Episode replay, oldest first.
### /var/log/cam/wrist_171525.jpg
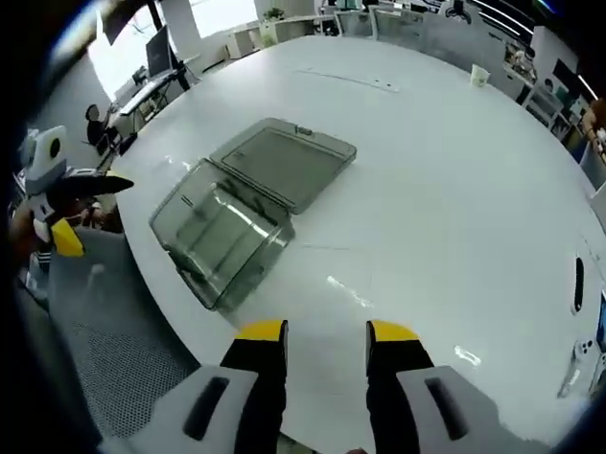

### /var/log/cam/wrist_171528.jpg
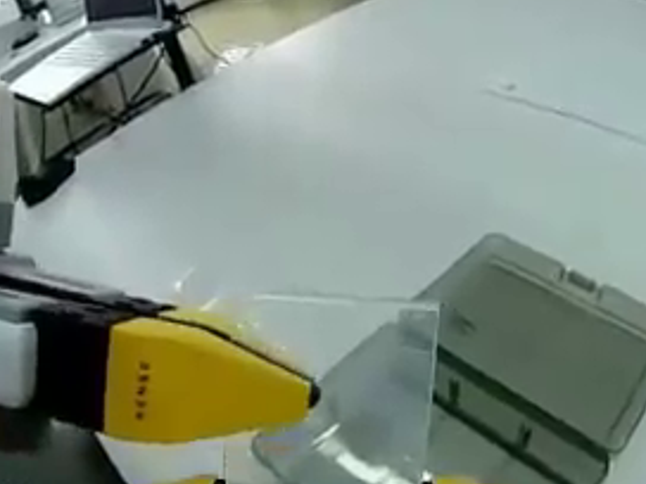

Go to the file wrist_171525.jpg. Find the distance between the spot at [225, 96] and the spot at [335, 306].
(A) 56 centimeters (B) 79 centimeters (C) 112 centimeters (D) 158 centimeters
(A) 56 centimeters
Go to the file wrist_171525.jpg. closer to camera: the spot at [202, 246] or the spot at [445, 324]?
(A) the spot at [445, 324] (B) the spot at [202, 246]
(A) the spot at [445, 324]
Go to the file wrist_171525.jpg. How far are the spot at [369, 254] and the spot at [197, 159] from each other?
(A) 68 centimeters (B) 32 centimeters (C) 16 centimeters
(B) 32 centimeters
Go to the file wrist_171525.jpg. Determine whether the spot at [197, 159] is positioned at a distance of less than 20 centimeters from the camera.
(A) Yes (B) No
(B) No
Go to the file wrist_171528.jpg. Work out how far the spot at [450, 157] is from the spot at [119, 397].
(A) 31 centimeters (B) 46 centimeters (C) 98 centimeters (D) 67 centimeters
(B) 46 centimeters
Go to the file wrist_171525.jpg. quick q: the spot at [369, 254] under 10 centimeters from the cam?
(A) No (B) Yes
(A) No
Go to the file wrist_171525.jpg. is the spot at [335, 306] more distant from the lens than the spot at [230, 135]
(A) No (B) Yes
(A) No
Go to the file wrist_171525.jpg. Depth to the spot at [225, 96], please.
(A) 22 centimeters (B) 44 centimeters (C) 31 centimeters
(B) 44 centimeters
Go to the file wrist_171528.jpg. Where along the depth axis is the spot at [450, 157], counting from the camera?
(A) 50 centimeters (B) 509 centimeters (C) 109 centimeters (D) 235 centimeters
(A) 50 centimeters
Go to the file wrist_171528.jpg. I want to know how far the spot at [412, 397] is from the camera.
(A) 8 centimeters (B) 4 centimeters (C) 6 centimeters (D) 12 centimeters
(D) 12 centimeters
